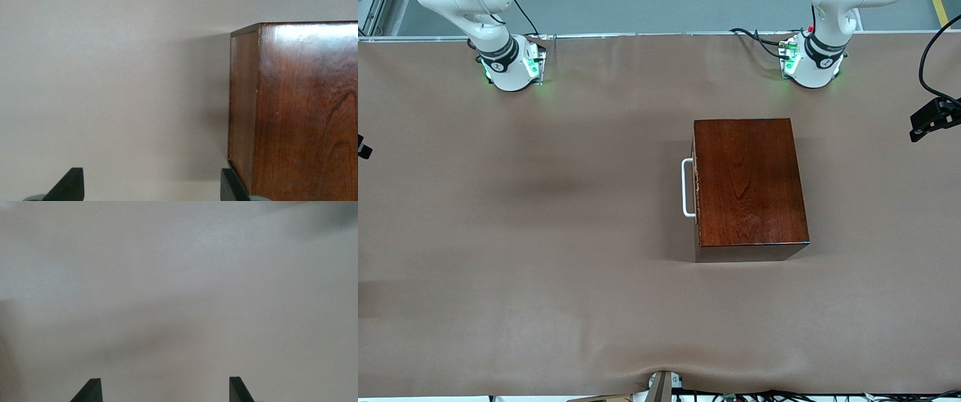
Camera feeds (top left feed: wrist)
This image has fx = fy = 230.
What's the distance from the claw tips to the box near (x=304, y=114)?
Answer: 0.343 m
